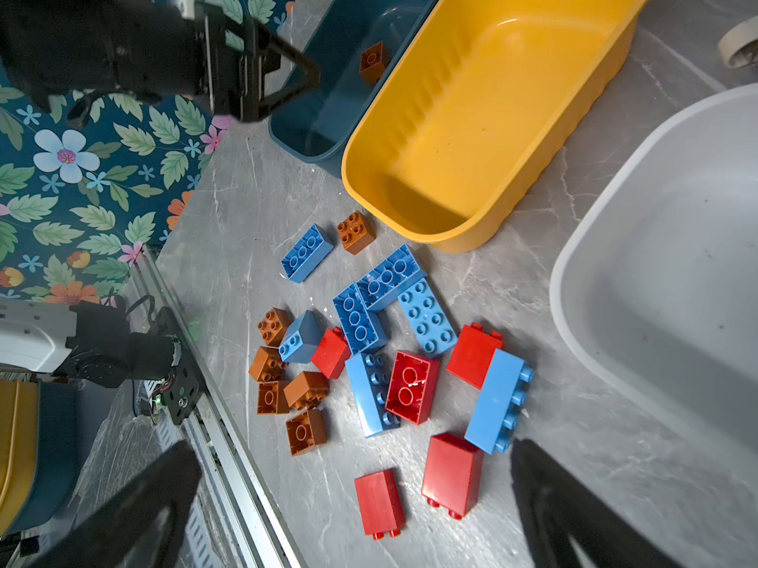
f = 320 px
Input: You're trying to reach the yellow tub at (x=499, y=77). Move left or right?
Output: right
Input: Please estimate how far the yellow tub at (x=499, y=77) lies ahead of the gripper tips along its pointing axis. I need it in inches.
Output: 11.6 inches
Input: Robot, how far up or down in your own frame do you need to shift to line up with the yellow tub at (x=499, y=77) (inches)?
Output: up by 4.4 inches
